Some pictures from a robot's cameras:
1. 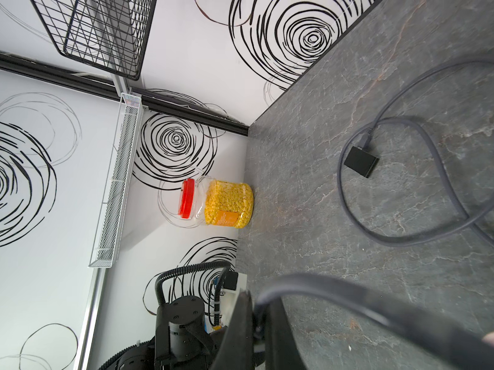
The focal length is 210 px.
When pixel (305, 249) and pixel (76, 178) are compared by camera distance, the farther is pixel (76, 178).
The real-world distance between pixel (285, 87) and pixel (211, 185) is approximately thirty-three centimetres.
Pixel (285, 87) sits fifty-eight centimetres from the camera.
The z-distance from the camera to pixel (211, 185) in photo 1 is sixty centimetres.
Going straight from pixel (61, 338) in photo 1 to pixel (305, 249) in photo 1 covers sixty-eight centimetres.
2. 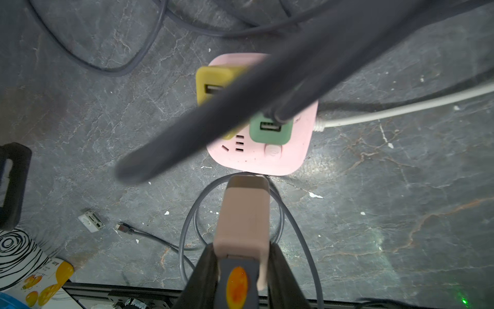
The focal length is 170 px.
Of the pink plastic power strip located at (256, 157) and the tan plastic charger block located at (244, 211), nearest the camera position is the tan plastic charger block.
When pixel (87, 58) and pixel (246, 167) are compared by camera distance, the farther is pixel (87, 58).
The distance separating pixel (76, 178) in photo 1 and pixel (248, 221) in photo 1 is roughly fifty-one centimetres.
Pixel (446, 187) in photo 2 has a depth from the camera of sixteen centimetres.
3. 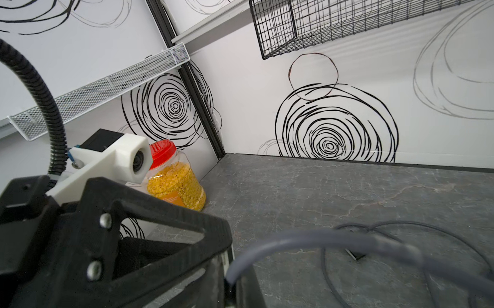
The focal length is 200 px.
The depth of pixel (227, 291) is eight centimetres.
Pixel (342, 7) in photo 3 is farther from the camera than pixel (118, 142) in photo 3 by twenty-five centimetres.
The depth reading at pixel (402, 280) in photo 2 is twenty-two centimetres.
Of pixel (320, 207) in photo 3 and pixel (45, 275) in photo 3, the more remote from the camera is pixel (320, 207) in photo 3.
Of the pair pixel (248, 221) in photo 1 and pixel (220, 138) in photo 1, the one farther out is pixel (220, 138) in photo 1.
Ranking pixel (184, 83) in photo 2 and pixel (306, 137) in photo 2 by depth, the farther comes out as pixel (184, 83) in photo 2.
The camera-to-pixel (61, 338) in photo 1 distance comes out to fifty-eight centimetres.
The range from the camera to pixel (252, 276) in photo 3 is eight centimetres.
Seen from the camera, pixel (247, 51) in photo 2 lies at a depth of sixteen centimetres.
